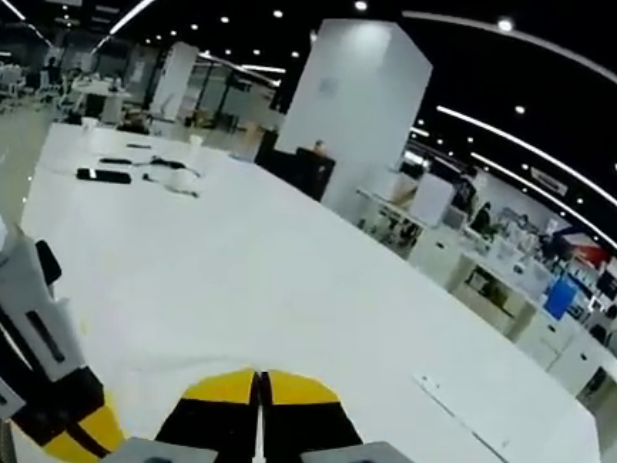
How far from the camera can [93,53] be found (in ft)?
12.50

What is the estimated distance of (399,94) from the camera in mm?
2735

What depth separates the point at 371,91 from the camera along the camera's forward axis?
2468 millimetres

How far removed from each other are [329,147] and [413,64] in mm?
1350

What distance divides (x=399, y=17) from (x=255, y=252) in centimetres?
306.7

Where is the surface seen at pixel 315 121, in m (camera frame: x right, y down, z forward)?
(0.093, -1.072, 2.819)

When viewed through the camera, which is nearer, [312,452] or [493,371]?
[312,452]

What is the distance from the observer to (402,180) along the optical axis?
8.434 ft

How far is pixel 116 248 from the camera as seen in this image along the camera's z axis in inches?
17.93

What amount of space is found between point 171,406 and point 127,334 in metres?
0.12

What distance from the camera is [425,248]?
2.27 metres

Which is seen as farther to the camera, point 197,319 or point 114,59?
point 114,59

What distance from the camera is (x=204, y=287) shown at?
485mm

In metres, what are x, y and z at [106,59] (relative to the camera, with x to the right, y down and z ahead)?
(-3.666, -3.302, 3.999)

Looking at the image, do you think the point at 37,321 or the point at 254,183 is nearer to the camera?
the point at 37,321

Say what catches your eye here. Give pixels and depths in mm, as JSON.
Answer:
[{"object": "white counter", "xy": [271, 272], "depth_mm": 636}]

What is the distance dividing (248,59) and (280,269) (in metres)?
5.17

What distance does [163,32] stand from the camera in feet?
14.21
